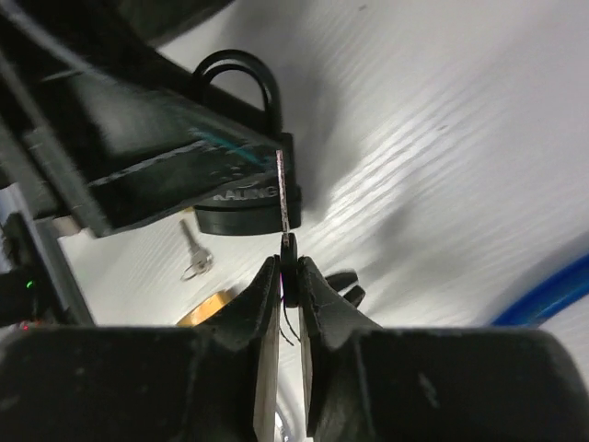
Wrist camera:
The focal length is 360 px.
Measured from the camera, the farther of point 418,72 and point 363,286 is point 363,286.
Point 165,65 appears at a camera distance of 16.7cm.
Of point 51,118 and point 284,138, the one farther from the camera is point 284,138.
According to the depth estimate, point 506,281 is 15.3cm from the camera.
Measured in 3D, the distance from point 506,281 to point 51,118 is 18.8cm.
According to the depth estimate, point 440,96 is 15.9cm from the camera.
